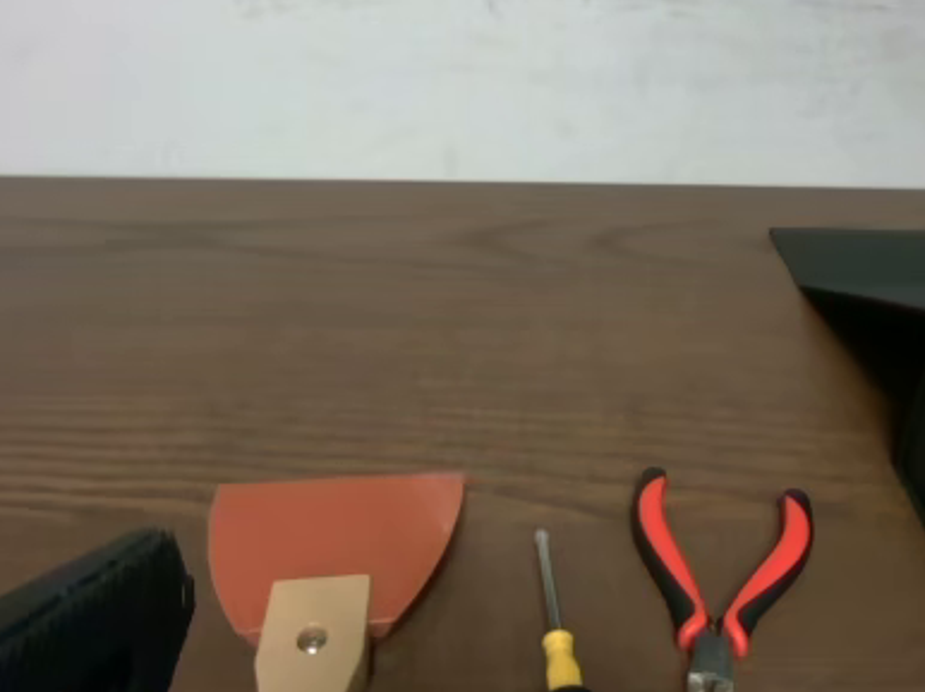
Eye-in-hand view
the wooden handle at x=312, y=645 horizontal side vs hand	left
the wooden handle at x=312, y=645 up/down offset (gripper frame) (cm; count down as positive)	14.3
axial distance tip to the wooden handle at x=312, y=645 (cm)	11.0
